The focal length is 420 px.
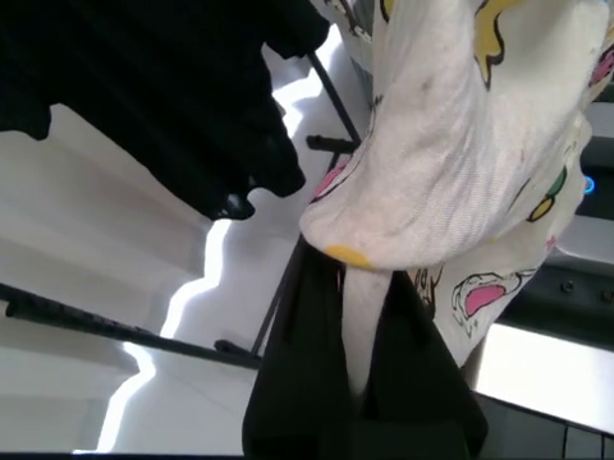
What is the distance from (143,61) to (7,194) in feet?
1.646

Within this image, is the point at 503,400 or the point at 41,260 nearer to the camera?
the point at 503,400

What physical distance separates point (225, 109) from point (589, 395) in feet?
2.180

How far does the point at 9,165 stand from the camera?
2.810 feet

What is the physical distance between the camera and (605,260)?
28.6cm

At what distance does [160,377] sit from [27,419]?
1.105 feet

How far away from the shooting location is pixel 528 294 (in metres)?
0.296

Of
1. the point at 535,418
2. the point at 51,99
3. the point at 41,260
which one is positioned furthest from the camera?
the point at 41,260

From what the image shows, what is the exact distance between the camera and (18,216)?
0.908 meters

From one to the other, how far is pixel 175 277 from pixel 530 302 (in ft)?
3.788

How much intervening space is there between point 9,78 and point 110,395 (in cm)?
94.5

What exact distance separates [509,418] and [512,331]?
53 mm

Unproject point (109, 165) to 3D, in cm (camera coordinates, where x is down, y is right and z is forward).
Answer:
(-16.4, -50.2, 103.7)

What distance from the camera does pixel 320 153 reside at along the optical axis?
1357 mm

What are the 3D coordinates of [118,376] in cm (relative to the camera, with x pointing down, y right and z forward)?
(43.6, -56.1, 120.9)

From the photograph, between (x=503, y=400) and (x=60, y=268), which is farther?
(x=60, y=268)

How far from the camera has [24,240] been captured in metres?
0.938

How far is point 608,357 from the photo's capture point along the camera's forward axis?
24.8cm

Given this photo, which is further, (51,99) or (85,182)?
(85,182)

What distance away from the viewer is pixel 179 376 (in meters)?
1.171

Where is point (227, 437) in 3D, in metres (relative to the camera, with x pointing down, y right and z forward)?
(0.547, -0.210, 1.072)

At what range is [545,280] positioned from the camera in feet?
0.984

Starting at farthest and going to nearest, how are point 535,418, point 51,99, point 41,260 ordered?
point 41,260 → point 51,99 → point 535,418
